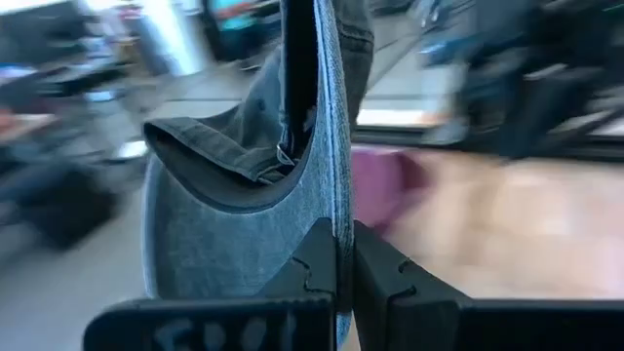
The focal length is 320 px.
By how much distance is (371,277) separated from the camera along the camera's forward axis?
0.071 m

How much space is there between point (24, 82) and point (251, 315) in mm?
3088

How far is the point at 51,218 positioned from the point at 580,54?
2498 millimetres

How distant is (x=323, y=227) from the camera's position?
3.84 inches

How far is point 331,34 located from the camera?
0.097 m

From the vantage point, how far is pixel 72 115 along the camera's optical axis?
2.495 metres

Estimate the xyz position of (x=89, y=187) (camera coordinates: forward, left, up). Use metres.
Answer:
(2.037, 1.470, -0.059)

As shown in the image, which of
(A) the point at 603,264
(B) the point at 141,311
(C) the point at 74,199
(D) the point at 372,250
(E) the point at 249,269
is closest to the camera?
(B) the point at 141,311

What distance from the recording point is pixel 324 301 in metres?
0.036

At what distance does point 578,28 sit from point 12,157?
270.5 centimetres

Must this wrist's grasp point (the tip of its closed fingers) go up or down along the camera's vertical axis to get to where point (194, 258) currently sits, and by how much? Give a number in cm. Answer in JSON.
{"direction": "down", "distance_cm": 2.8}

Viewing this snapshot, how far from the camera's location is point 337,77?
0.309ft

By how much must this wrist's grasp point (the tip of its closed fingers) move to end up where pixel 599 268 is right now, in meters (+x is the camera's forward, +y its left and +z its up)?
(0.255, -0.322, -0.086)

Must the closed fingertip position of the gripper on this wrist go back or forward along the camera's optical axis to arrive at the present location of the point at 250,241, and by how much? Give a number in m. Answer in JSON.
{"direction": "forward", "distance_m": 0.056}

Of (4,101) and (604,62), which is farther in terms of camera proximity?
(4,101)

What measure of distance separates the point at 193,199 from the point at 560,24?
0.919ft

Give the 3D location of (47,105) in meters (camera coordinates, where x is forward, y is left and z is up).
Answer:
(2.354, 2.017, 0.549)

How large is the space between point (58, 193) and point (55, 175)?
0.365 ft

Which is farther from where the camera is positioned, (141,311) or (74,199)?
(74,199)

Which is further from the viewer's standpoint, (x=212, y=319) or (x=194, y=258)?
(x=194, y=258)

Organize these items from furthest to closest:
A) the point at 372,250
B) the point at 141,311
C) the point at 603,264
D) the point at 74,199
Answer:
1. the point at 74,199
2. the point at 603,264
3. the point at 372,250
4. the point at 141,311

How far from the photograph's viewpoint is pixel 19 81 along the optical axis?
220.3cm

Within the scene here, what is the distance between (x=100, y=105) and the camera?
2.680 m

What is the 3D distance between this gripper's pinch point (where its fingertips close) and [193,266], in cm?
11.5

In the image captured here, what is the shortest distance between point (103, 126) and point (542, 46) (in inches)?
125.86

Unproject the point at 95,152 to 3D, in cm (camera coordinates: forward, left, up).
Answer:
(261.7, 183.8, 21.8)

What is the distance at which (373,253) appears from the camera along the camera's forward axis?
0.261 ft
